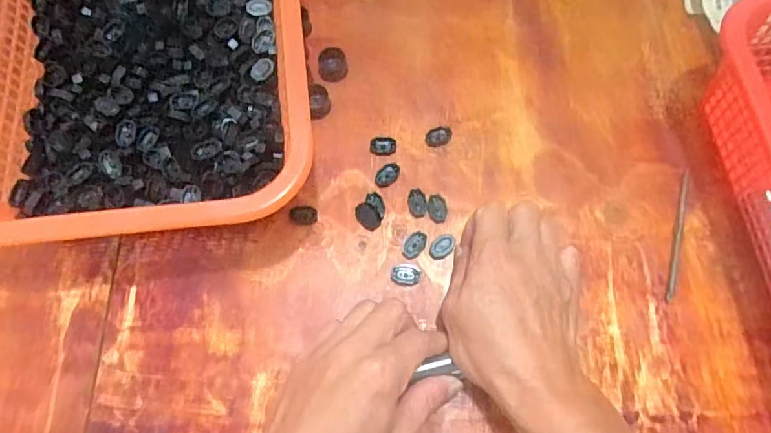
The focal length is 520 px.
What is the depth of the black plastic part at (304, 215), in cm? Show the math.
Edges: (288, 215), (317, 215)
Real span ≈ 2.3 cm
Span in pixels = 317 − 288 = 29 px
Depth = focal length × real span ÷ span in pixels = 520 × 2.3 ÷ 29 = 41.2 cm
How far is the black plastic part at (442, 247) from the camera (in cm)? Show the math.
Edges: (430, 247), (454, 247)
Real span ≈ 1.9 cm
Span in pixels = 454 − 430 = 24 px
Depth = focal length × real span ÷ span in pixels = 520 × 1.9 ÷ 24 = 41.2 cm
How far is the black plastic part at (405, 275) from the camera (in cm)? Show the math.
Edges: (390, 275), (421, 275)
Real span ≈ 2.4 cm
Span in pixels = 421 − 390 = 31 px
Depth = focal length × real span ÷ span in pixels = 520 × 2.4 ÷ 31 = 40.3 cm
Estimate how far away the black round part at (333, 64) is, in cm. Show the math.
Edges: (333, 46), (333, 82)
Real span ≈ 3.1 cm
Span in pixels = 82 − 46 = 36 px
Depth = focal length × real span ÷ span in pixels = 520 × 3.1 ÷ 36 = 44.8 cm
